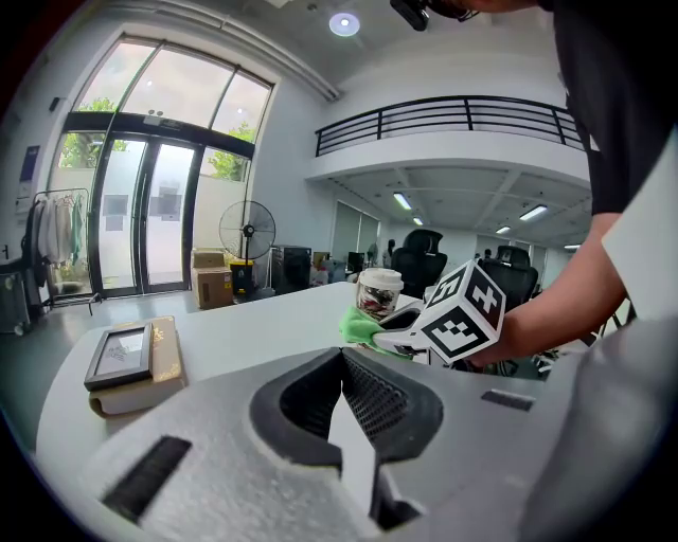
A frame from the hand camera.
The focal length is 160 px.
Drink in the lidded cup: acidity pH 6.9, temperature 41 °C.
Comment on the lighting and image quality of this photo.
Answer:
The room is brightly lit by daylight and ceiling lights, with strong fisheye distortion and dark corners.
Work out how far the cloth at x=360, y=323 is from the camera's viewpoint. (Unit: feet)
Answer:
0.9 feet
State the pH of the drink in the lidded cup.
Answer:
pH 6.9
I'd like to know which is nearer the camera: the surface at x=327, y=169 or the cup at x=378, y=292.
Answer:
The cup at x=378, y=292
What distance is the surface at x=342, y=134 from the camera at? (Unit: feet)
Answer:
9.2 feet
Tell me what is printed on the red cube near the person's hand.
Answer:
The cube is white, with black marker patterns.
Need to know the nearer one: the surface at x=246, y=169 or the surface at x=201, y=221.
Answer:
The surface at x=201, y=221
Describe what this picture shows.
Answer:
A fisheye view over a white table in a bright, high-ceilinged room, with a gripper in front, a person's arm reaching in, and a lidded cup, a green cloth and a picture frame on a book-like box.
